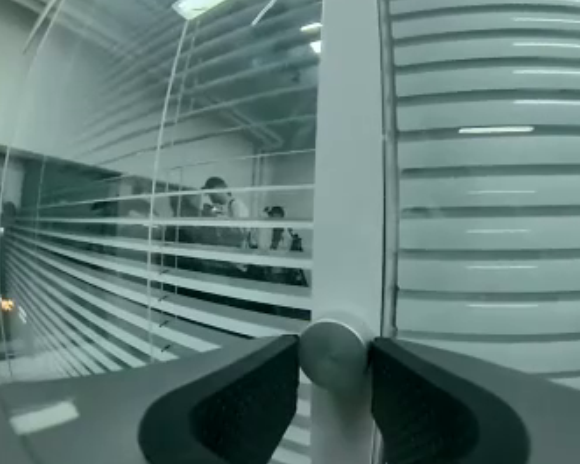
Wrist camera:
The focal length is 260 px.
### The spot at (326, 400) — depth?
4.3 inches

### Please tell me the depth of the post near (351, 91) as seen from the camera.
4.3 inches

### How far does the spot at (177, 305) sit from the post near (351, 91)?
8.0 inches

### Camera-to-knob near (332, 351) range?
4.0 inches

### If I'm looking through this camera, how far away is the spot at (177, 305)?
8.4 inches

